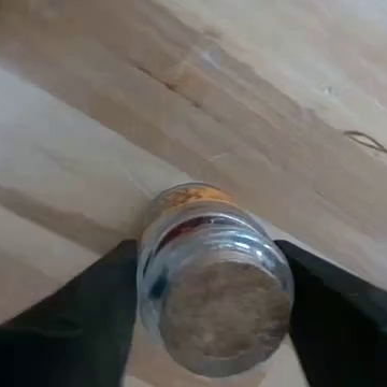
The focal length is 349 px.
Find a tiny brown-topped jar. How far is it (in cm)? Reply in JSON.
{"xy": [217, 290], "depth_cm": 7.8}
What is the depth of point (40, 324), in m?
0.058
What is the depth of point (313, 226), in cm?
14.4
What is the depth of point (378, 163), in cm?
14.1
